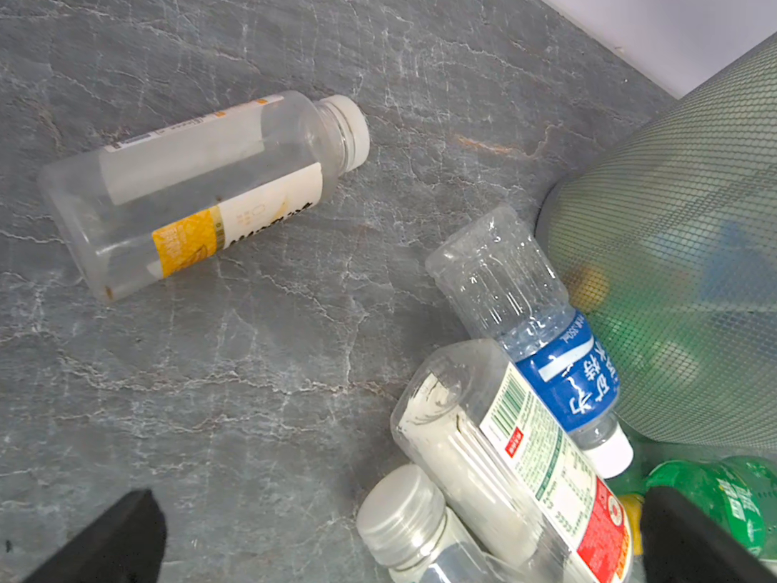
Q1. Let me know the length of the bottle at <156, 200>. I need it in mm.
A1. 151

Q2. I want to know how far the bottle at <156, 200> is from the camera. I need it in mm.
A2. 196

